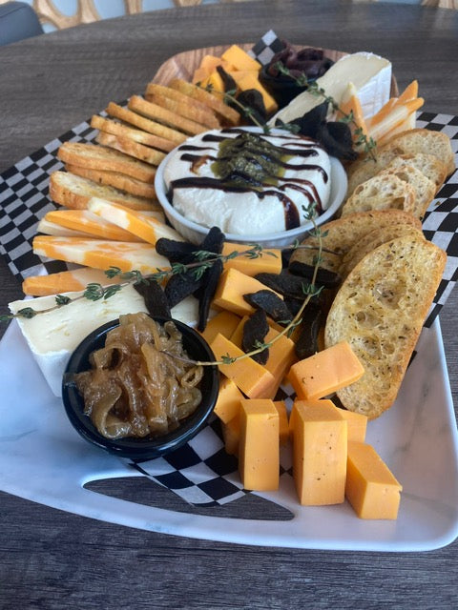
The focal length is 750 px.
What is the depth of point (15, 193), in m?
0.556
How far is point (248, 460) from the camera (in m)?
0.353
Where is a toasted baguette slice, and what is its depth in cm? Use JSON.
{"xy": [384, 317], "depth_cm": 40.0}
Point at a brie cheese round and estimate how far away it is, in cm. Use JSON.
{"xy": [248, 192], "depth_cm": 45.9}
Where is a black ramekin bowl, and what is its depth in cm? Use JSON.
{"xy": [144, 443], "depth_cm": 34.8}
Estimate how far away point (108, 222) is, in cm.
46.2
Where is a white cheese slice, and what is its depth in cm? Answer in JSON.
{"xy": [77, 325], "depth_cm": 39.5}
